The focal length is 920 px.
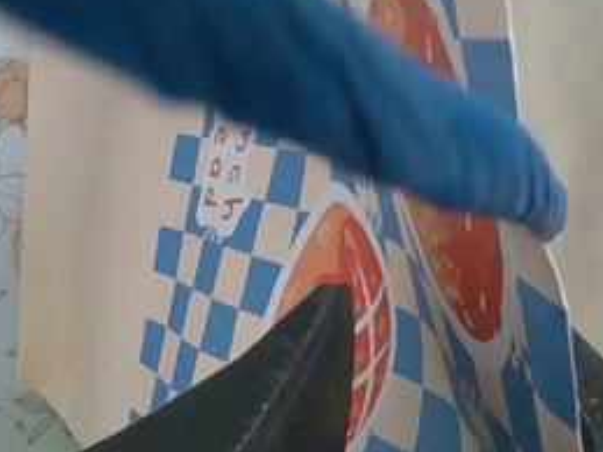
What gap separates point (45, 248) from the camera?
0.321 metres

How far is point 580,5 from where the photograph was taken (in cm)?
37.4

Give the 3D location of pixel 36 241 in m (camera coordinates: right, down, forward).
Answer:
(-0.087, 0.005, 0.320)

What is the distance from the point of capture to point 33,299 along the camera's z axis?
0.321 metres

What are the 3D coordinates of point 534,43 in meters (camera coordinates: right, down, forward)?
(0.097, -0.076, 0.369)

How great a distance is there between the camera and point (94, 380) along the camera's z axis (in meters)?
0.305

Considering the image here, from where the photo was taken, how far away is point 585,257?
0.384 m

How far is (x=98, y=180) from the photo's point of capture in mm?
305

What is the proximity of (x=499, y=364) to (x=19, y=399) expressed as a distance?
0.240 meters

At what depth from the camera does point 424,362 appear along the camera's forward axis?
151 millimetres

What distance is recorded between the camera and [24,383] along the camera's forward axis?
0.323m

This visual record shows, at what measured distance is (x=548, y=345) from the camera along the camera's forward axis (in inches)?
4.18

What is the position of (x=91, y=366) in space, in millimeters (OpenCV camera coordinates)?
(-66, 45, 306)
